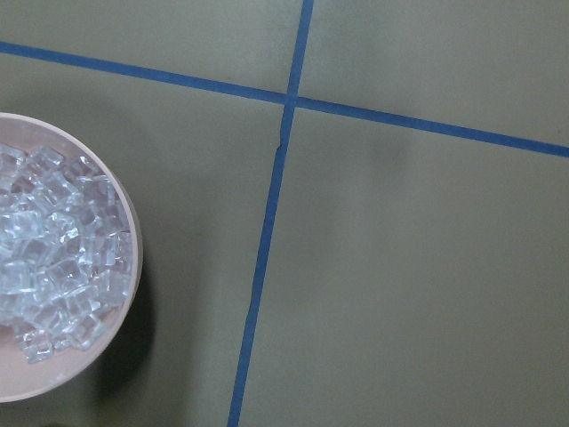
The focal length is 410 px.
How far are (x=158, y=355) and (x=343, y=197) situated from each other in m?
0.23

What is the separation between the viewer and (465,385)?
1.294 feet

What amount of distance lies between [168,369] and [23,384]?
11.9cm

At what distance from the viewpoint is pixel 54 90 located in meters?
0.38

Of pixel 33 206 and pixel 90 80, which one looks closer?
pixel 33 206

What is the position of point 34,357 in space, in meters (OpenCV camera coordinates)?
(-0.199, 0.115, 0.323)

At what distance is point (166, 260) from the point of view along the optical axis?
38.3cm

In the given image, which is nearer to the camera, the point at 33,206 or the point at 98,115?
the point at 33,206

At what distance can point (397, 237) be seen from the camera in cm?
39.3

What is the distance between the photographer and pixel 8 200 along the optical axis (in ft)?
1.06

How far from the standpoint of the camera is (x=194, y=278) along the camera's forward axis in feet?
1.26

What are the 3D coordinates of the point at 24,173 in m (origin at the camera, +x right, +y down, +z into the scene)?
(-0.211, -0.031, 0.331)

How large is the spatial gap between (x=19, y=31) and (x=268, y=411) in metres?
0.42

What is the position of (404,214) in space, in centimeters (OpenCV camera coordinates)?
(11.4, 0.3, 39.3)

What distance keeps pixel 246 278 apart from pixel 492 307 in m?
0.24

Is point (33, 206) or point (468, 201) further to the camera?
point (468, 201)

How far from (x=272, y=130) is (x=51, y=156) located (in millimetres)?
189

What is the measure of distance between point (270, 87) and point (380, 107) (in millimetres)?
106

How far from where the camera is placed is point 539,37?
0.40m

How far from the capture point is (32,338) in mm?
326

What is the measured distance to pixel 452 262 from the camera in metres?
0.40
